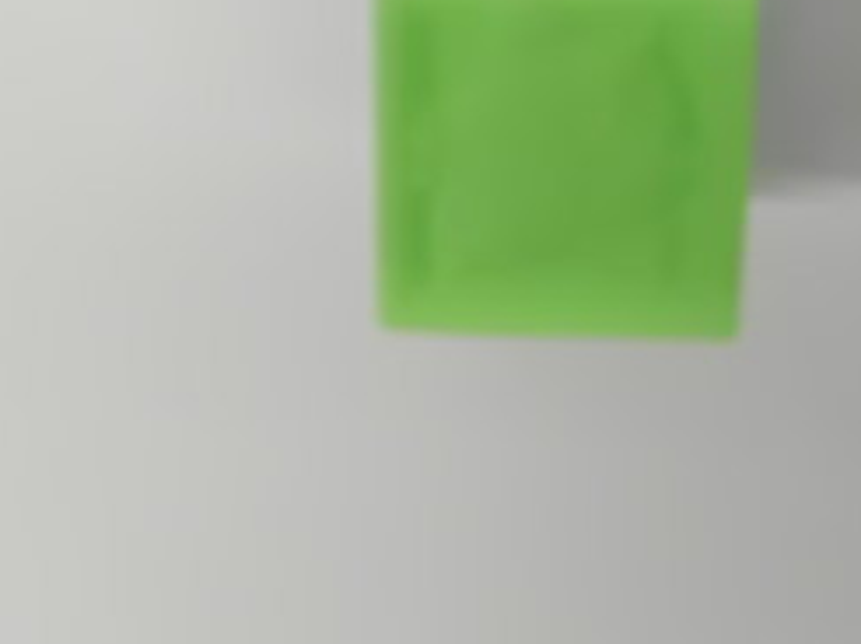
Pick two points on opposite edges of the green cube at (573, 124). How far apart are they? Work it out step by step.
Actual span ≈ 5.2 cm
Opposite edges: (379, 124), (750, 124)
Apparent span = 750 - 379 = 371 px
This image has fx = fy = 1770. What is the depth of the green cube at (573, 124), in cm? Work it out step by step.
Distance = focal length × actual span / apparent span = 1770 × 5.2 / 371 = 24.8 cm
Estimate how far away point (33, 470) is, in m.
0.376
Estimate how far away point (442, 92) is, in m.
0.245
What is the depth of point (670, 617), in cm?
38.4
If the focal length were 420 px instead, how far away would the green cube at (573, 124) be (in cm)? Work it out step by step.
Distance = focal length × actual span / apparent span = 420 × 5.2 / 371 = 5.9 cm
